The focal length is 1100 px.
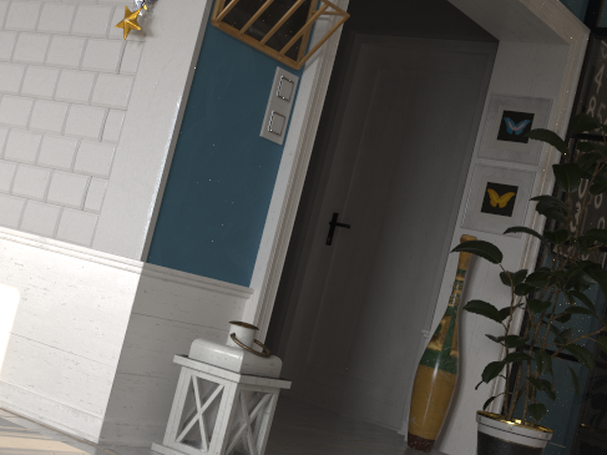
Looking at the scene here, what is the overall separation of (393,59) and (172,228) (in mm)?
3493

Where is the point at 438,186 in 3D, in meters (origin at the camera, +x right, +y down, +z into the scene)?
(0.79, -0.24, 6.49)

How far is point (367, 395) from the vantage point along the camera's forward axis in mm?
6476

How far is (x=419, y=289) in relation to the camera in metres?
6.43

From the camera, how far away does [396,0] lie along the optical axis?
6768 millimetres

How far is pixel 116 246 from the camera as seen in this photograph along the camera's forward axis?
3620mm

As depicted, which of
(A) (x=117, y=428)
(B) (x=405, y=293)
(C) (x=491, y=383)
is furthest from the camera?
(B) (x=405, y=293)

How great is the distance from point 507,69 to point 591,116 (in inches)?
32.6

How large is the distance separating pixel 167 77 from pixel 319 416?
2.87m

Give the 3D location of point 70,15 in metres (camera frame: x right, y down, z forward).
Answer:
(-0.83, -0.76, 3.98)

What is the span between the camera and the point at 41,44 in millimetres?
4040

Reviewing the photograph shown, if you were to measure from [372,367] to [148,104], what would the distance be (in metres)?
3.23

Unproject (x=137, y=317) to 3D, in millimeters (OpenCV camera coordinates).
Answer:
(-537, 291, 3587)

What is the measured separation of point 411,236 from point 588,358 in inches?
72.5

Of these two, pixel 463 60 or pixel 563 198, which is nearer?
pixel 563 198

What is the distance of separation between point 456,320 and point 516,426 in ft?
2.87

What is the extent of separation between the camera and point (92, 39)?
389 centimetres

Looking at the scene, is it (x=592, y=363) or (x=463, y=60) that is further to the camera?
(x=463, y=60)

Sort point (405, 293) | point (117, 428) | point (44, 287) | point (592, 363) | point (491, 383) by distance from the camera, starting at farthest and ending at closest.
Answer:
point (405, 293) → point (491, 383) → point (592, 363) → point (44, 287) → point (117, 428)

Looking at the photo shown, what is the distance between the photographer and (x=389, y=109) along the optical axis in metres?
6.80

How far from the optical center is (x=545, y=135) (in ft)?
17.0

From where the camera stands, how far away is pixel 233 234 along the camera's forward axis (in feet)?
12.8

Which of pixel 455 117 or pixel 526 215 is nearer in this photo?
pixel 526 215
